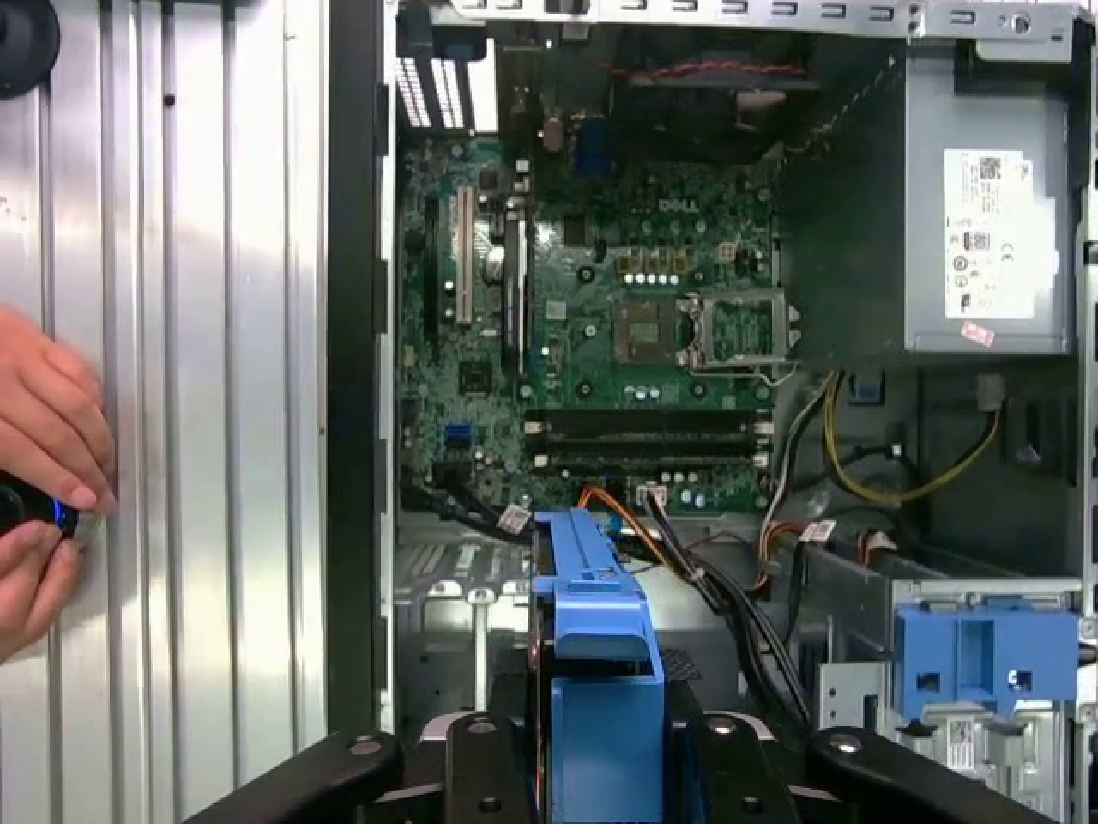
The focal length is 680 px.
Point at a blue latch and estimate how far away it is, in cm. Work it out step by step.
Location: (1001, 653)
Edge pixels: (895, 662), (1078, 655)
Size in the image = √((1078 - 895)² + (662 - 655)²) = 183 px
Real size ≈ 8.3 cm
Distance = focal length × real size / size in the image = 680 × 8.3 / 183 = 30.8 cm
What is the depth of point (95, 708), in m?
0.449
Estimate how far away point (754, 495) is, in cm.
45.1
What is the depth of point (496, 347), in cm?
44.3
